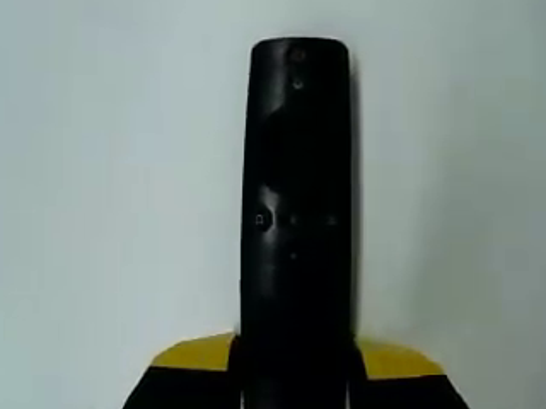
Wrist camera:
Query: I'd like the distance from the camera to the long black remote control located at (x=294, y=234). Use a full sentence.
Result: The camera sees the long black remote control located at (x=294, y=234) at a depth of 11.1 centimetres.
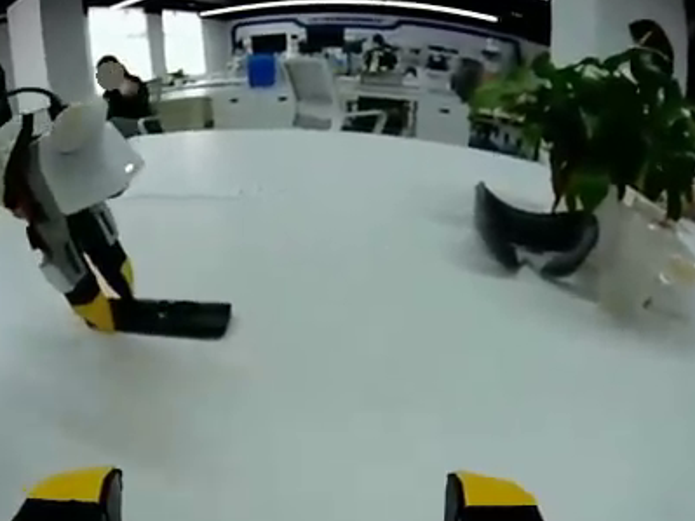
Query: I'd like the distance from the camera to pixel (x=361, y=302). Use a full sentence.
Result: The camera sees pixel (x=361, y=302) at a depth of 35.6 centimetres.
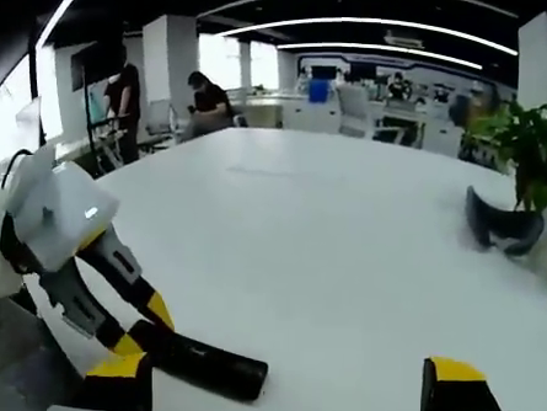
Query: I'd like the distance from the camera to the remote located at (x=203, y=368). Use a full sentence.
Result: The camera sees the remote located at (x=203, y=368) at a depth of 18.8 centimetres.
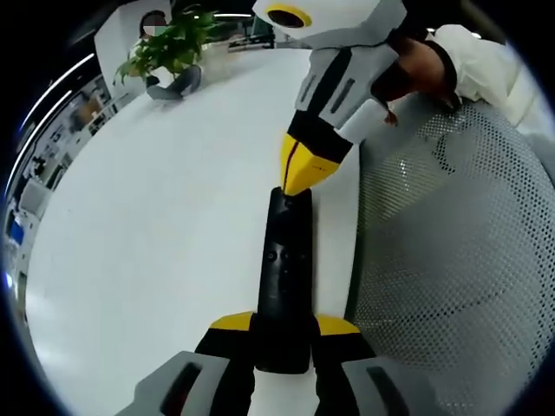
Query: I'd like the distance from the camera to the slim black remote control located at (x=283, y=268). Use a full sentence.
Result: The camera sees the slim black remote control located at (x=283, y=268) at a depth of 11.7 centimetres.
